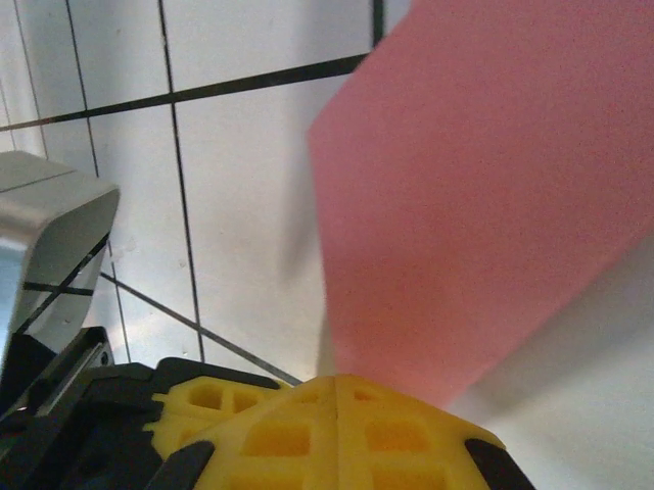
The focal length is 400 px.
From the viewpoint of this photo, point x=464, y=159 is 0.081 meters away.
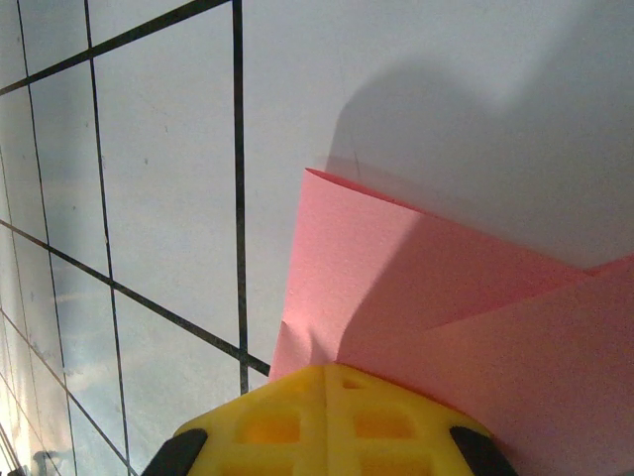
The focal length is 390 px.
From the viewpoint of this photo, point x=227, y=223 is 0.114 meters away.
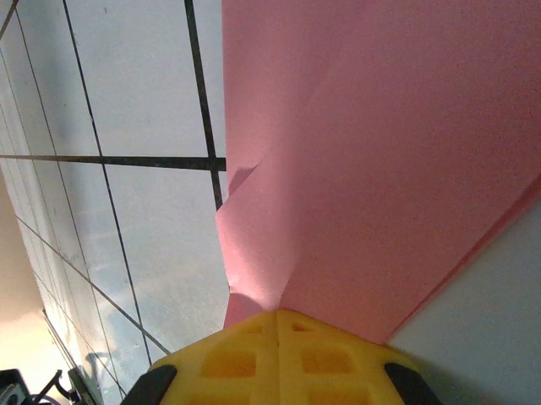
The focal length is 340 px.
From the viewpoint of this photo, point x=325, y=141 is 0.066 meters away.
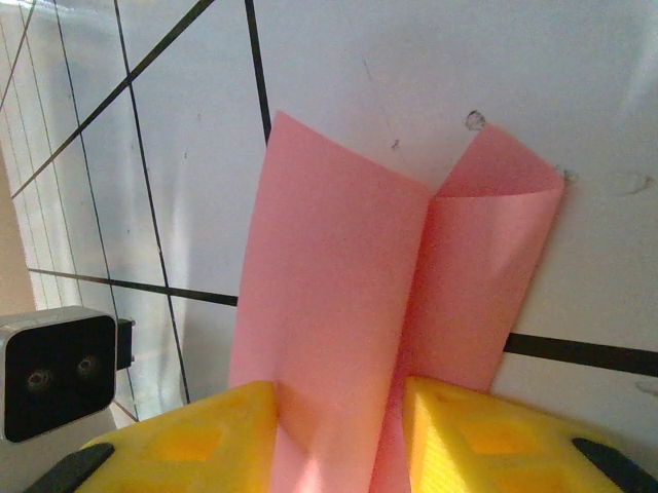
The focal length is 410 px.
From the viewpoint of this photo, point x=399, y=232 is 0.082 meters away.
